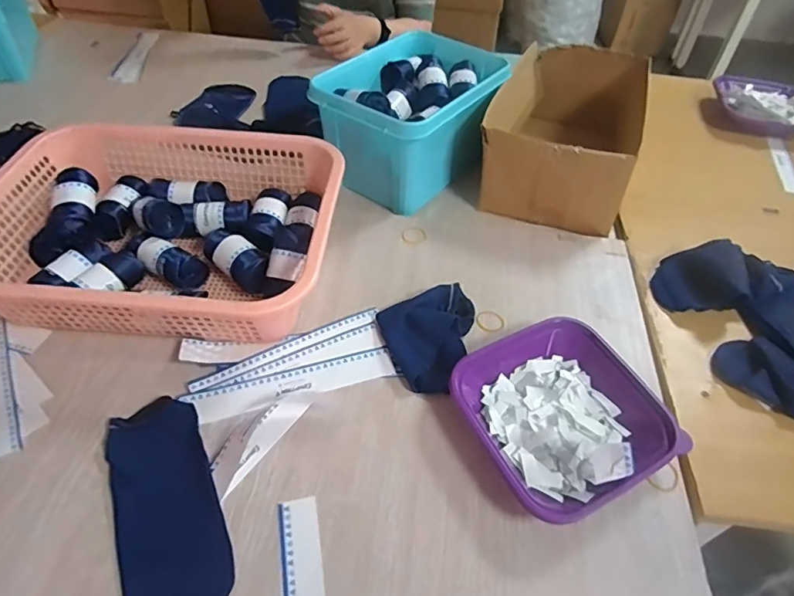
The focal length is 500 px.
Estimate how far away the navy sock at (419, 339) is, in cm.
56.7
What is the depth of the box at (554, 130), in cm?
80.9
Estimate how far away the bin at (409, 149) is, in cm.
77.8
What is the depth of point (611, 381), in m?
0.476
